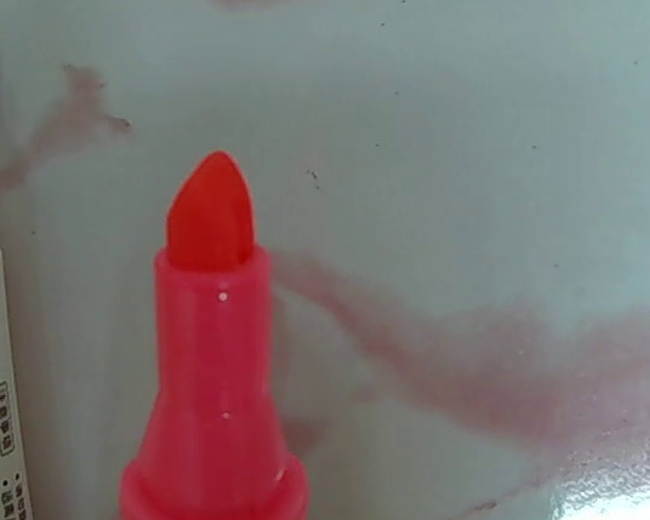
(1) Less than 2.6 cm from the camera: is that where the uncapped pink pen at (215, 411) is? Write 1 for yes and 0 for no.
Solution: 0
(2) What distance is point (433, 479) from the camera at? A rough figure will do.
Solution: Depth: 10 cm.
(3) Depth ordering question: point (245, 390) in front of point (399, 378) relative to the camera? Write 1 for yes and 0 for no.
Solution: 1
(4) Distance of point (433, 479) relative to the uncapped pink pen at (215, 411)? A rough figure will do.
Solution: About 5 cm.
